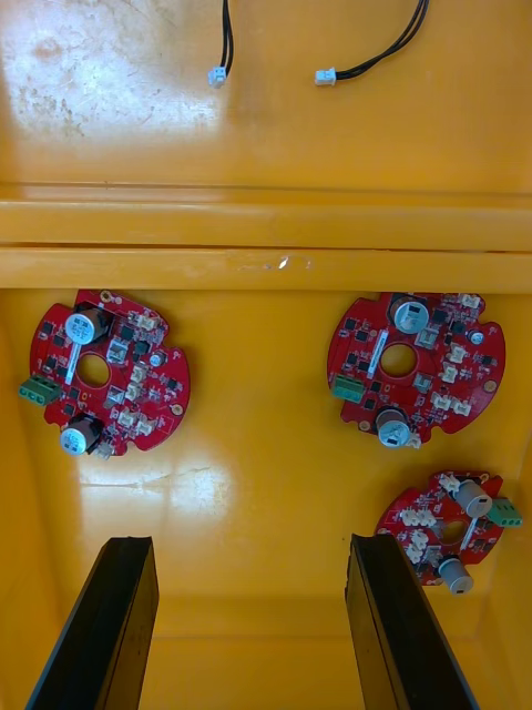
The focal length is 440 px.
The offset in depth of point [463, 510] relative to the yellow bin at [266, 222] is 4.4 inches.
Of point [78, 317] and point [333, 559], the one in front from the camera's view is point [78, 317].
The distance separating point [78, 317] and the yellow bin at [266, 222] is roughly 4.4 inches.
Between point [261, 176] and point [268, 586], the nearer to the camera turns out to be point [261, 176].
